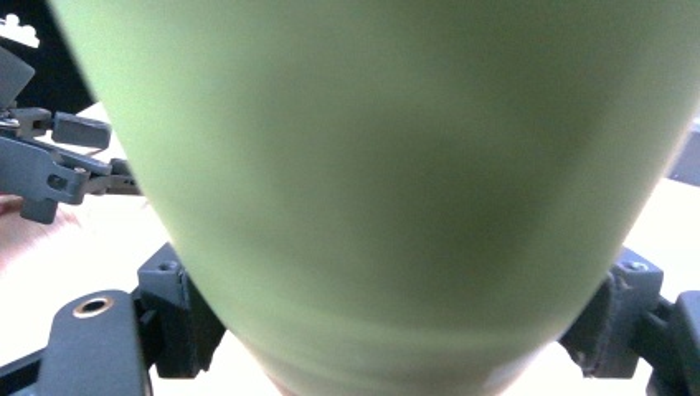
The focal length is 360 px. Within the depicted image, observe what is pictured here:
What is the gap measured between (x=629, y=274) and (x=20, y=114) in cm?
32.3

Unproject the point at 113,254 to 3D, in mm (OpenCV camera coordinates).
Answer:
(-152, 36, 230)

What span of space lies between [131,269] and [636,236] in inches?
11.65

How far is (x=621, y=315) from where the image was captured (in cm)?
7.0

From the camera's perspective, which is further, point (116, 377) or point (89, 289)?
point (89, 289)

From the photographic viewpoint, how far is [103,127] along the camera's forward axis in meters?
0.296

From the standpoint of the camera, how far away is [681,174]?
8.64 inches

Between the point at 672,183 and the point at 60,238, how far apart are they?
0.401 metres

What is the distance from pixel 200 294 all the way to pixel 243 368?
11.8cm

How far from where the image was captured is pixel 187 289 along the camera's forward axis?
7.1 centimetres

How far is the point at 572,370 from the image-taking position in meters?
0.157

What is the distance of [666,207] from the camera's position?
8.22 inches

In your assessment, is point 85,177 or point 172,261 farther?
point 85,177

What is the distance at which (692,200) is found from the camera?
0.688 feet

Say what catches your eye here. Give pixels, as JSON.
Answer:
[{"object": "blurred green bottle", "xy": [388, 165]}]

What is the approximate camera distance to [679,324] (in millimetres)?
63

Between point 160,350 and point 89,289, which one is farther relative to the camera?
point 89,289

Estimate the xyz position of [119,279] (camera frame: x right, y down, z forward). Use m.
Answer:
(-0.139, 0.049, 0.216)
